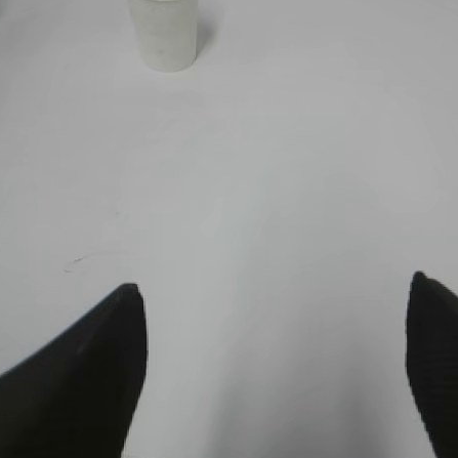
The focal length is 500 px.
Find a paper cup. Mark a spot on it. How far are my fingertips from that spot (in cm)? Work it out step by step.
Where the fingertips would meet: at (277, 314), depth ≈ 12.1 cm
Paper cup: at (163, 24), depth ≈ 45.1 cm
Ahead = object depth - fingertip depth = 45.1 - 12.1 = 33.0 cm
Right of the fingertips ≈ -10.5 cm
Down from the fingertips ≈ -19.0 cm
Total distance = sqrt(ahead^2 + right^2 + down^2) = sqrt(33.0^2 + (-10.5)^2 + (-19.0)^2) = 39.5 cm
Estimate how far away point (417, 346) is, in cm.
11.3
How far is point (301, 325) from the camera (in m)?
0.35
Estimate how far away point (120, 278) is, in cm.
35.8
